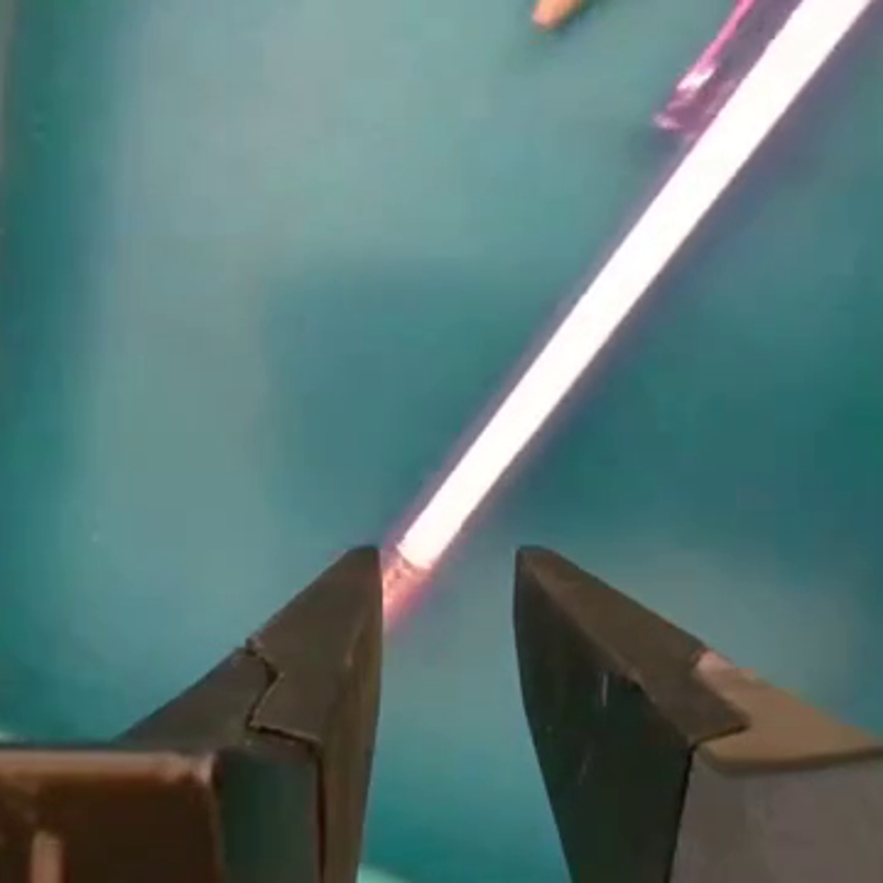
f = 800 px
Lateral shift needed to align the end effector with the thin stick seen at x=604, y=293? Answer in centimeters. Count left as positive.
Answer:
-2.0
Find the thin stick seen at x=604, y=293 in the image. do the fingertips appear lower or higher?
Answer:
lower
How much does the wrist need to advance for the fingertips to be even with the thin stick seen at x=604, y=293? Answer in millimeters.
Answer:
15
